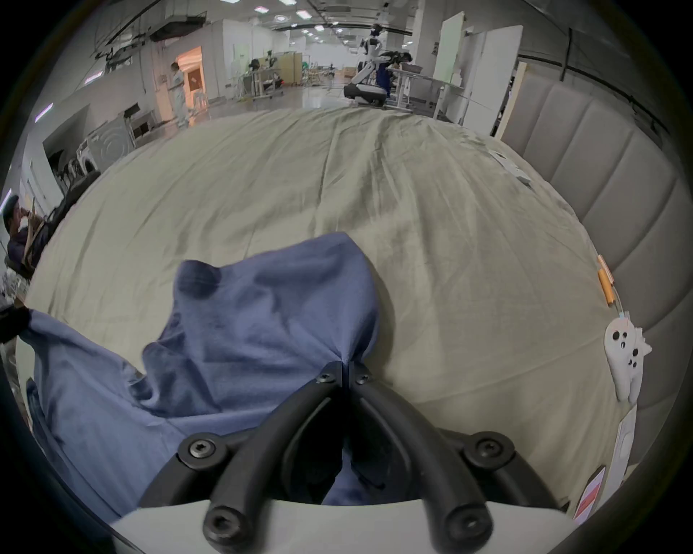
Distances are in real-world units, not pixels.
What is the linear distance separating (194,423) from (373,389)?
0.119 m

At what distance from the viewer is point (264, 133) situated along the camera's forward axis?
34.7cm

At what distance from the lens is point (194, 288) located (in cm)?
13.4

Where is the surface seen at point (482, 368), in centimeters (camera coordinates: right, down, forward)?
(10.0, 6.7, 12.1)

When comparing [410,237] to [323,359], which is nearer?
[323,359]

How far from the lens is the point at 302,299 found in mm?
139

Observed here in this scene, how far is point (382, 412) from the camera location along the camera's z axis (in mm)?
64

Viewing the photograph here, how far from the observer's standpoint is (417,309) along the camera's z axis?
0.479 ft

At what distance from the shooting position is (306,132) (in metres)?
0.340

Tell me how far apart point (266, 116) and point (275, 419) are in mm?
690

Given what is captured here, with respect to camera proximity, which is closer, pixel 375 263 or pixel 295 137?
pixel 375 263

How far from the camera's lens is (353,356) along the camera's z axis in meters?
0.109

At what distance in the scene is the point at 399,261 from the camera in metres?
0.169

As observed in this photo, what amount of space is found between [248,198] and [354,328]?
19.2 centimetres

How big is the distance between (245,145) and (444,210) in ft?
1.195

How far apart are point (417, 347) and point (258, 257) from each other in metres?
0.139

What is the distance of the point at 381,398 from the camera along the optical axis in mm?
71

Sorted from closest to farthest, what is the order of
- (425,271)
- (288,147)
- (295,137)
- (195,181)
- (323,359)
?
(323,359)
(425,271)
(195,181)
(288,147)
(295,137)

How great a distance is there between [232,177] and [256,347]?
0.801 feet

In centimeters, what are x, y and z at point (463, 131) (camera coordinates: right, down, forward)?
(38.4, -48.2, 49.2)

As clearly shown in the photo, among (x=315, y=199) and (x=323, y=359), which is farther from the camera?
(x=315, y=199)

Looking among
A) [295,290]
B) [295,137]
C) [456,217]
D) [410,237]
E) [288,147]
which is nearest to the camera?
[295,290]

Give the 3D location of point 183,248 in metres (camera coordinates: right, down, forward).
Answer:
(-0.167, -0.029, 0.166)
